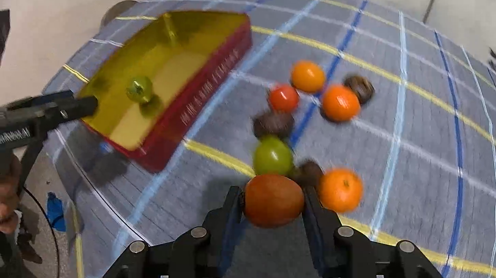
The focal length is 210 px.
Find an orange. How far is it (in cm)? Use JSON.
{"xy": [340, 187], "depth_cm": 15.3}
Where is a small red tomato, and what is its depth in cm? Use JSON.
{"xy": [283, 97], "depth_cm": 20.4}
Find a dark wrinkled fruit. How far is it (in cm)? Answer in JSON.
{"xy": [357, 83], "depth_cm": 21.6}
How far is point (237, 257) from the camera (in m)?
0.149
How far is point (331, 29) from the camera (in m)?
0.320
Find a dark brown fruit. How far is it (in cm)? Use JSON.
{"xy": [307, 174], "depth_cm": 15.7}
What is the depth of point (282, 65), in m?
0.266
